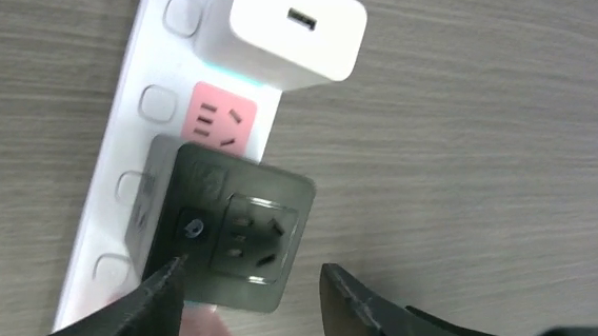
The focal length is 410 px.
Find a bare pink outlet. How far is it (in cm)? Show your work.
Pixel: (219, 116)
Endpoints: (189, 108), (251, 129)
Apparent size = √((251 − 189)² + (129 − 108)²) = 65 px
True size ≈ 3.3 cm
Depth = focal length × true size ÷ apparent size = 410 × 3.3 ÷ 65 = 20.8 cm
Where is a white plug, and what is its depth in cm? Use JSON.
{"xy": [278, 26], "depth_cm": 15.0}
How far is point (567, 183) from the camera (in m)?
0.366
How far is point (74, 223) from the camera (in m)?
0.218
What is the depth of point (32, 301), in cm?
21.7
